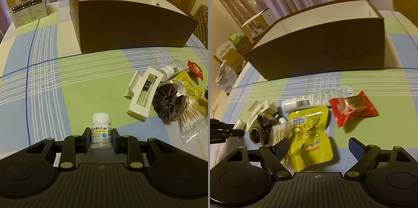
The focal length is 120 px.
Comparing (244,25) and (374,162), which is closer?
(374,162)

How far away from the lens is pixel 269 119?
0.21m

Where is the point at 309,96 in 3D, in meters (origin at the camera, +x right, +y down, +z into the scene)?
(-0.009, -0.015, 0.228)

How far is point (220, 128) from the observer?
0.25 metres

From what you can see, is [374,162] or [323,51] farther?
[323,51]

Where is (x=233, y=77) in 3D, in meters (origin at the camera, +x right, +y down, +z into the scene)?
(-0.834, -0.287, 1.014)

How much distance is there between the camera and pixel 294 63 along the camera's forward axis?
27.7 centimetres

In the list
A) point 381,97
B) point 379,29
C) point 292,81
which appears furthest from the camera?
point 292,81

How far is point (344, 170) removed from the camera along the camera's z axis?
0.15 m

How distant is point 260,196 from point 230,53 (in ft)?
4.39

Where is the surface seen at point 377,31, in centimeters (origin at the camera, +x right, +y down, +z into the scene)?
(10.7, -12.7, 15.7)

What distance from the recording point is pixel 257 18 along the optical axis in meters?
0.39

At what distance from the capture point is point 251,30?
0.43m

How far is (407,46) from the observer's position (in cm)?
22.8

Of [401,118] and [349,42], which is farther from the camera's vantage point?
[349,42]

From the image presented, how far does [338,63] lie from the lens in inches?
9.74

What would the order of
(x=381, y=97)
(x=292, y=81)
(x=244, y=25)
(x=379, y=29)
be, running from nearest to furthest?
(x=379, y=29)
(x=381, y=97)
(x=292, y=81)
(x=244, y=25)

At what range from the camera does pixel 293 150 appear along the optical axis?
17.8 cm

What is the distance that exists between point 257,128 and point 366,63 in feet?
0.83

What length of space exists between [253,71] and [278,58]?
9.69 inches

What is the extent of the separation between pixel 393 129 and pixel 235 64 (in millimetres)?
1400

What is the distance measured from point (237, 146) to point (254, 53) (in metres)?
0.25

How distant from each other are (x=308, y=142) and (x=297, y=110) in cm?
7.8
